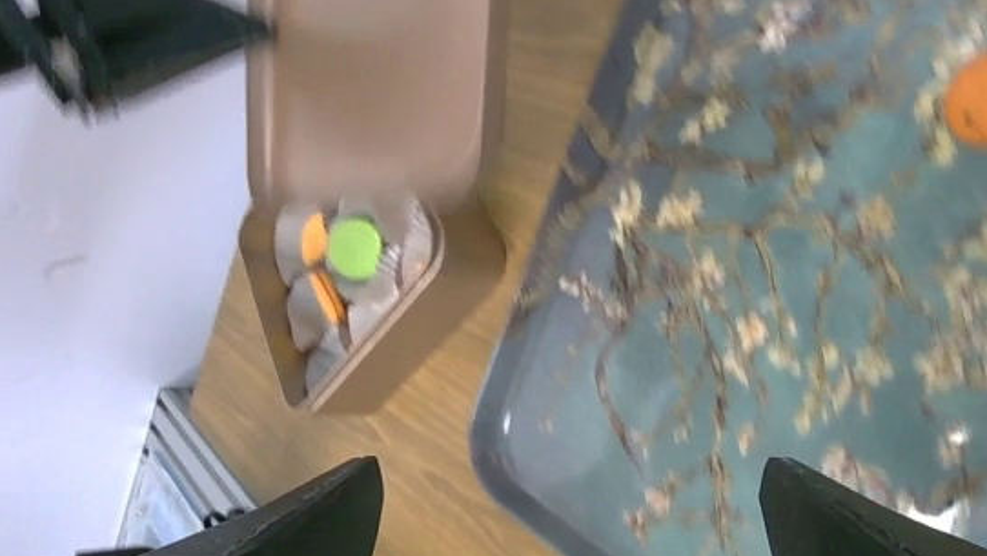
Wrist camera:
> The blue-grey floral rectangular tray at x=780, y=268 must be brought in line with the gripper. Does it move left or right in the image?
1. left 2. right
1
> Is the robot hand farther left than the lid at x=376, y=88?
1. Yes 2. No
2
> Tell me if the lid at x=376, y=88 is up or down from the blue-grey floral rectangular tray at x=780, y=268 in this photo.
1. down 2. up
2
